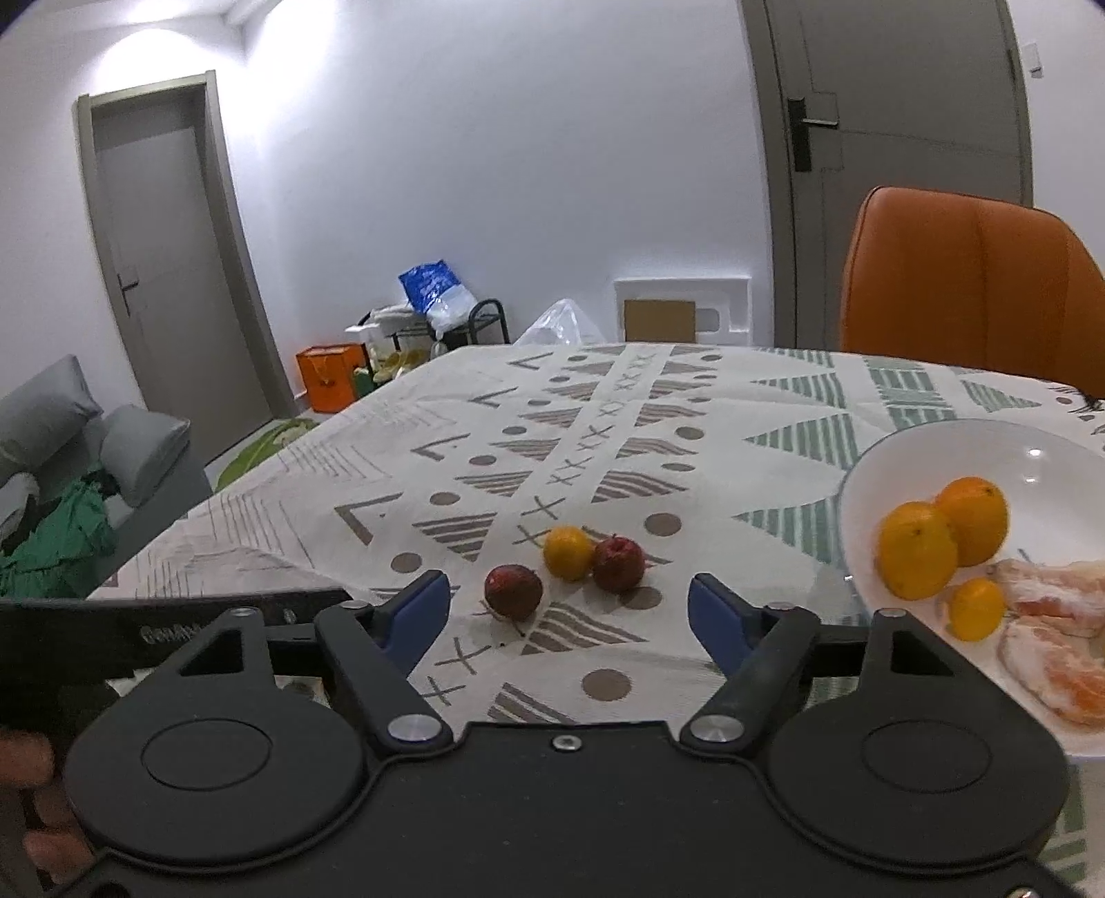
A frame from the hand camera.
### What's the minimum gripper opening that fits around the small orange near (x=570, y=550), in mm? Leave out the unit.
24

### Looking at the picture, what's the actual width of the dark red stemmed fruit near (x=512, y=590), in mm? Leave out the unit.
25

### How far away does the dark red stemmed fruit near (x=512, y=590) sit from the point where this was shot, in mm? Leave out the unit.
210

